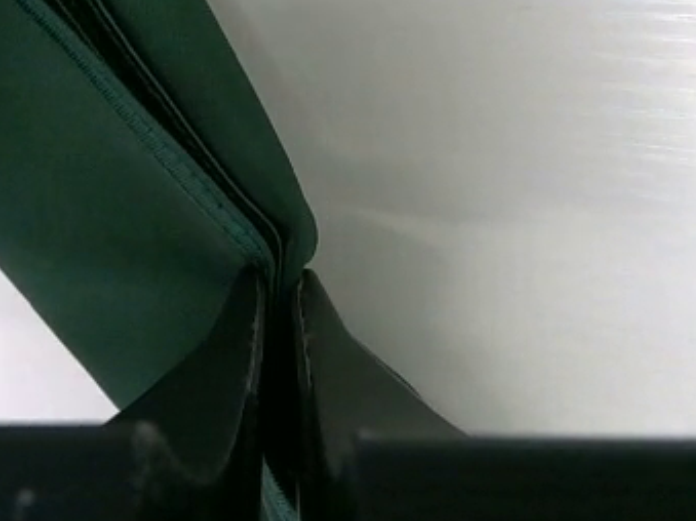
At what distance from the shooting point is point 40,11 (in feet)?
0.430

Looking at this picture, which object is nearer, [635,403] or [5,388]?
[635,403]

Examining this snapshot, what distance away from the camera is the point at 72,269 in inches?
6.45

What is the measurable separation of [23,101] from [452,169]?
0.268ft

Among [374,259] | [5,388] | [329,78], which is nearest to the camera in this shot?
[329,78]

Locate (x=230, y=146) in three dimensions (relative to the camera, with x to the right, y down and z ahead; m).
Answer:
(-0.020, -0.020, 0.139)

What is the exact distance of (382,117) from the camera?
153mm

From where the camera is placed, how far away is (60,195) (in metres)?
0.154

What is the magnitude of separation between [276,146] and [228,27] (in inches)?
1.03

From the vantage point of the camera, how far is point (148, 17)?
0.134m

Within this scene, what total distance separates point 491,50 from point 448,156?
0.074 feet

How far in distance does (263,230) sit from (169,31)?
0.038 metres

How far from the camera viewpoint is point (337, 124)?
156 mm

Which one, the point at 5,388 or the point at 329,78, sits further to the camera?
the point at 5,388

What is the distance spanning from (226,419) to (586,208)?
0.314 ft

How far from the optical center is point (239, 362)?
0.101m

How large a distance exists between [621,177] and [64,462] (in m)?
0.133

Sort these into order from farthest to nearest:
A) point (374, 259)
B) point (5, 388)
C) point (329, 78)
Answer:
point (5, 388) > point (374, 259) > point (329, 78)

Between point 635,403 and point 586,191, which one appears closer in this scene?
point 586,191

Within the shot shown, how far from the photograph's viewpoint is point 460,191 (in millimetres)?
158

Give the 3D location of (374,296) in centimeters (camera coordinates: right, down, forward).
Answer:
(0.6, 0.8, 17.7)

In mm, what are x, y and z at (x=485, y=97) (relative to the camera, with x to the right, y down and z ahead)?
(25, -30, 146)

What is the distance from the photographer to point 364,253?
17.2cm
